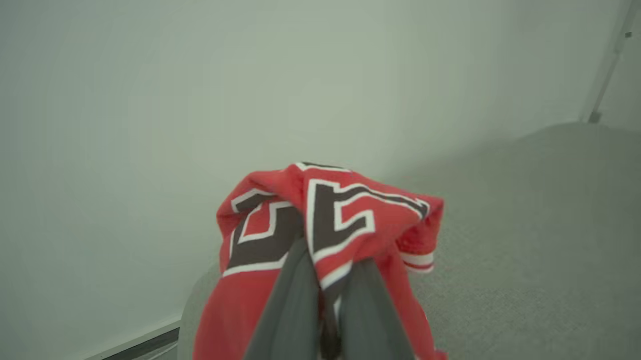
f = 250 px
Q: How far is the point at (565, 200) to the point at (475, 193)?
1: 0.173 meters
2: 0.116 meters
A: 2
Q: Work out how far the point at (427, 288) is from the camera's viewpoint.
1: 0.417 meters
2: 0.247 meters
3: 0.086 meters
4: 0.146 meters
A: 2
Q: How far does the point at (565, 200) lie from the point of view of this shot?
1: 0.192 meters
2: 0.110 meters
3: 0.334 meters
A: 3
Q: Need depth of the point at (65, 117) from the camera.
1: 1.271 meters
2: 0.307 meters
3: 0.625 meters
4: 0.151 meters
A: 2
